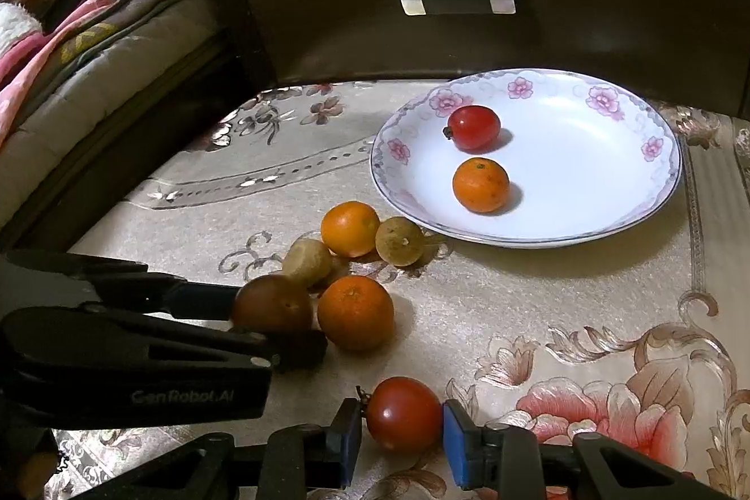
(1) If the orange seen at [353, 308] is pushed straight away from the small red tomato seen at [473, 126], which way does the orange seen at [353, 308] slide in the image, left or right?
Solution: Left.
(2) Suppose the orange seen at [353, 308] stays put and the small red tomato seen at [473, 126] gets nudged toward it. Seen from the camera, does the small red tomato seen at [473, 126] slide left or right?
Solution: Left.
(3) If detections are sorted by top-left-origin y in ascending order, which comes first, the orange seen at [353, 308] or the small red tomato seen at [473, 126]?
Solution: The small red tomato.
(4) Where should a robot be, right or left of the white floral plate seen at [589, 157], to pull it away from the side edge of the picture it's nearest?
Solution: Left.
